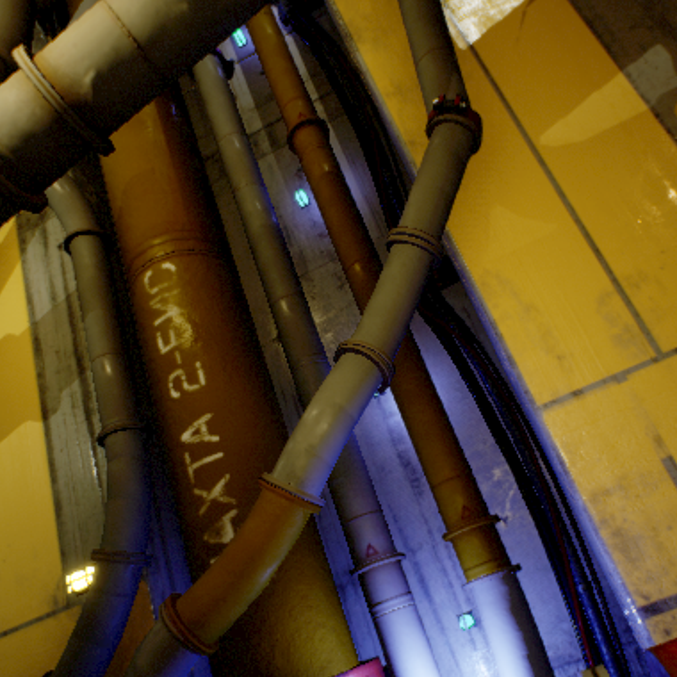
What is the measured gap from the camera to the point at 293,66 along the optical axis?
4.59m

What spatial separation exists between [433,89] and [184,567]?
3320 millimetres

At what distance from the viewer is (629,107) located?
11.3 ft

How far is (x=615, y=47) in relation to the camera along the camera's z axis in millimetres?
3623

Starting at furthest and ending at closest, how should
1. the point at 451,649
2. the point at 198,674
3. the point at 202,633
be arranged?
the point at 198,674 → the point at 451,649 → the point at 202,633

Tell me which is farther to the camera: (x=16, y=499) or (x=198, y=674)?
(x=16, y=499)

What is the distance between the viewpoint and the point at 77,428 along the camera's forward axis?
151 inches

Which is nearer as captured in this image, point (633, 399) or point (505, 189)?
point (633, 399)

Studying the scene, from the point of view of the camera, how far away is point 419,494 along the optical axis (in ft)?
11.1

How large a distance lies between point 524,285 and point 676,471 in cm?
124

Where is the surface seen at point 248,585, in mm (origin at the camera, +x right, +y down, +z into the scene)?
(-394, 1094, 2427)

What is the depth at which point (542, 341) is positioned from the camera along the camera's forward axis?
10.0 feet

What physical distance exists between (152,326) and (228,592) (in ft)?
6.01

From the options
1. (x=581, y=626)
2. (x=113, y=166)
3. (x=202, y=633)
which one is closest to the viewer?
(x=202, y=633)

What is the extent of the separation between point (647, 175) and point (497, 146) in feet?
2.89

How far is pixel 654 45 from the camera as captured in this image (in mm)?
3539

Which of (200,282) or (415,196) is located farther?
(200,282)

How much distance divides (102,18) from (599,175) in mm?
2832

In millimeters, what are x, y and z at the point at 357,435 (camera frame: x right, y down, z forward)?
(127, 646, 3664)

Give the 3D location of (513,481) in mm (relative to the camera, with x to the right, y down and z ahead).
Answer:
(1035, 852, 3239)

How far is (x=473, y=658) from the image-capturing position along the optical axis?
2.94 metres

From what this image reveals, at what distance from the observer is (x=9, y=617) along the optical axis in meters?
3.46

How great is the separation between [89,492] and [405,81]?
3.43 m
